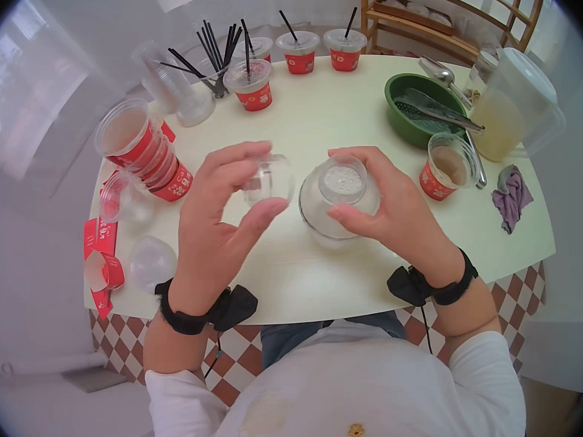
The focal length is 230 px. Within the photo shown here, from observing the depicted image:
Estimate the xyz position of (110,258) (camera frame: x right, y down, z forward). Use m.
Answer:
(-0.384, 0.081, 0.366)

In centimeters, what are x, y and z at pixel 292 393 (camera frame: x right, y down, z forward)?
(0.3, 19.6, 20.0)

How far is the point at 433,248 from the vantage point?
17.4 cm

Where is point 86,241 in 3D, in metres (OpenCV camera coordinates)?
(-0.554, 0.057, 0.427)

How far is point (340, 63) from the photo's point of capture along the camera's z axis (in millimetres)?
432

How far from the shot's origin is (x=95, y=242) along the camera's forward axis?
42.2 centimetres

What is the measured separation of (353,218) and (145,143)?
0.292 metres

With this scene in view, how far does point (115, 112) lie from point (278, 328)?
1.720 feet

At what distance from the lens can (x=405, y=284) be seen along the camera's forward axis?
0.237 meters

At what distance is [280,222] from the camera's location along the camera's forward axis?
33.1cm

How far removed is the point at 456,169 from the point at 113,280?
0.684m

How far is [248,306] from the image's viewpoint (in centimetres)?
22.2

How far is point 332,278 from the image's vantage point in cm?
33.6

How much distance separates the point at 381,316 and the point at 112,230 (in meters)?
0.661

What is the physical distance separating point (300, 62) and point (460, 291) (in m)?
0.519

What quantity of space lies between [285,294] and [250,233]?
20.6cm

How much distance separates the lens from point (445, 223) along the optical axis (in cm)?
32.8

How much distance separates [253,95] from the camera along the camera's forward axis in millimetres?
405
